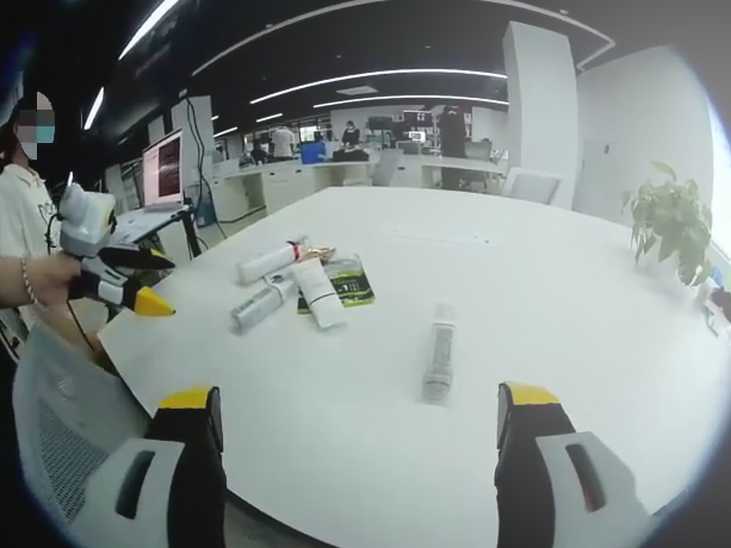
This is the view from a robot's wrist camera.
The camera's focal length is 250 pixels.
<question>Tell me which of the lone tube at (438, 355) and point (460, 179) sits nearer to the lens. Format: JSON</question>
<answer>{"value": "lone tube at (438, 355)"}</answer>
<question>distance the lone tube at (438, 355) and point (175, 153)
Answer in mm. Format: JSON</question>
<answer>{"value_mm": 810}</answer>
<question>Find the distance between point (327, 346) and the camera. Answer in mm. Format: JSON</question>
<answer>{"value_mm": 304}</answer>
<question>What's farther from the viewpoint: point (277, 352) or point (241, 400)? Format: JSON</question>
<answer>{"value": "point (277, 352)"}</answer>
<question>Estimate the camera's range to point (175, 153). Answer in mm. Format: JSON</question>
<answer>{"value_mm": 515}</answer>
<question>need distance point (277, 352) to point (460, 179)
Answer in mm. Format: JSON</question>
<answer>{"value_mm": 3559}</answer>
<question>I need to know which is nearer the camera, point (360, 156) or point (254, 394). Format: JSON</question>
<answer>{"value": "point (254, 394)"}</answer>
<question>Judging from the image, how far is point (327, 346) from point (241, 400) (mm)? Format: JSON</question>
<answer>{"value_mm": 127}</answer>
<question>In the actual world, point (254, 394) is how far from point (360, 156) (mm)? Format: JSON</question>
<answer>{"value_mm": 2676}</answer>
